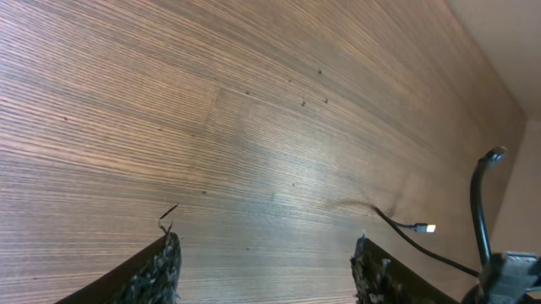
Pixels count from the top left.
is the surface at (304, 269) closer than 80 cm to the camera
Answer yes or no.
Yes
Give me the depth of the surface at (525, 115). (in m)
0.777
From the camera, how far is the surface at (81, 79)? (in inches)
7.9
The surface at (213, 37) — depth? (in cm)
25.0
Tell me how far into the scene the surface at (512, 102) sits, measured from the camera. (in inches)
27.7
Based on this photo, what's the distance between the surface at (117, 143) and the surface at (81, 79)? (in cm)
5.3
